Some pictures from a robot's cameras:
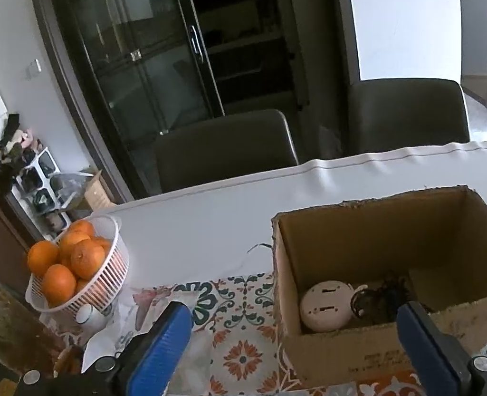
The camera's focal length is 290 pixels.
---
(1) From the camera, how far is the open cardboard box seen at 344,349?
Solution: About 7.9 inches.
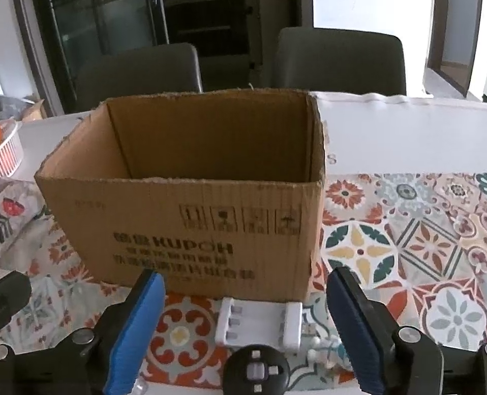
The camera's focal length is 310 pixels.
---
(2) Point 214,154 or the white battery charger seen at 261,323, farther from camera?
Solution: Point 214,154.
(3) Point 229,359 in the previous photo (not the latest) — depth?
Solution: About 13.6 inches.
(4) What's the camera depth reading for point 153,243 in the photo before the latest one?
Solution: About 23.3 inches.
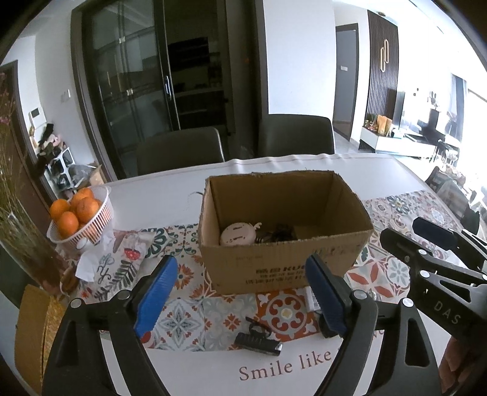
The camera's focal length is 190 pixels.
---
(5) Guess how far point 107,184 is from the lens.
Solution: About 25.3 inches.
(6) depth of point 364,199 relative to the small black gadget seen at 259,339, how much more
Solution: About 9.9 inches.
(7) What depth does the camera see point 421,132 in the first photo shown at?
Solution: About 28.5 inches.
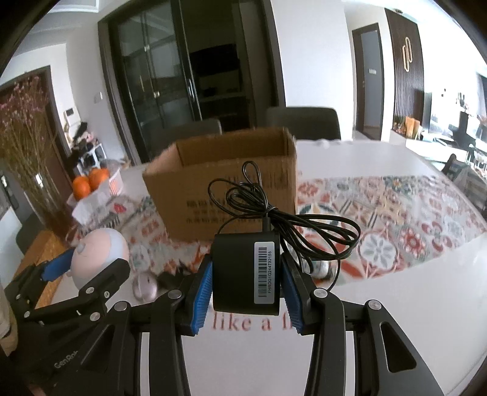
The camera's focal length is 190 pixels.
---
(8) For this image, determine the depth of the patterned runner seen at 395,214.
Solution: About 12.4 inches.
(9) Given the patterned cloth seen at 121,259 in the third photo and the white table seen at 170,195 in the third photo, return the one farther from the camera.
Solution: The white table.
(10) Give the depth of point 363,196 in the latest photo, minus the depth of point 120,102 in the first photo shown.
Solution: -46.4 inches.
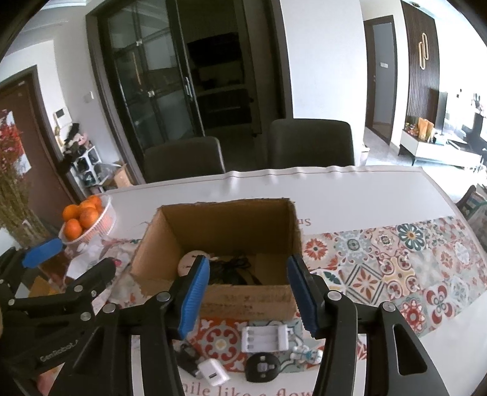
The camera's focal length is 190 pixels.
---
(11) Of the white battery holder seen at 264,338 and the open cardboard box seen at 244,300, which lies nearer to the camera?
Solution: The open cardboard box.
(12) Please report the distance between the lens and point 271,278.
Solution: About 13.1 inches.
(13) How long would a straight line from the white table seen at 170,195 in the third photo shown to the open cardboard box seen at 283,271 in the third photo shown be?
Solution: About 16.6 inches.
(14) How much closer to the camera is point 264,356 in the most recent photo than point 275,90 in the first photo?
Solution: 115.5 inches.
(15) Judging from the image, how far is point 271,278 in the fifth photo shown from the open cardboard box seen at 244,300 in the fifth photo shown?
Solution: About 5.1 inches.
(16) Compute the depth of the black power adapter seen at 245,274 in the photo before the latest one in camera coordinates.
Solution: About 4.2 inches.
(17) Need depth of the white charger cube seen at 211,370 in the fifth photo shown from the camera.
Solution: About 7.5 inches.
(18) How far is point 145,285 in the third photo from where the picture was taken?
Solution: About 3.2 inches.
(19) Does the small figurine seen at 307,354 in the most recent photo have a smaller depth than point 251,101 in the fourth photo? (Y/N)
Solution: Y.
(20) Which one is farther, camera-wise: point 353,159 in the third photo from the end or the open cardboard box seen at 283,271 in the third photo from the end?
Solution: Point 353,159 in the third photo from the end.
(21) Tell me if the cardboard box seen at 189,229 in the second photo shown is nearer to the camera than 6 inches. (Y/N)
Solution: N.
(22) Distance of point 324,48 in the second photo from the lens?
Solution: About 30.1 inches.
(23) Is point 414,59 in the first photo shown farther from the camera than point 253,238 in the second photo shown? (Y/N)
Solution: Y.
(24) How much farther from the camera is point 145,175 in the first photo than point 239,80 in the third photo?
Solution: 22.1 inches.
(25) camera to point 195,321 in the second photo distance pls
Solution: About 11.1 inches.
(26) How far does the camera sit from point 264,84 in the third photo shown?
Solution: About 45.8 inches.
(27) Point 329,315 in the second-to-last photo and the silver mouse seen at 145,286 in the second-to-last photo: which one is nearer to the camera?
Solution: Point 329,315 in the second-to-last photo.
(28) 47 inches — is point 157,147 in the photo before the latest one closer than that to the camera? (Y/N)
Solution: Y.
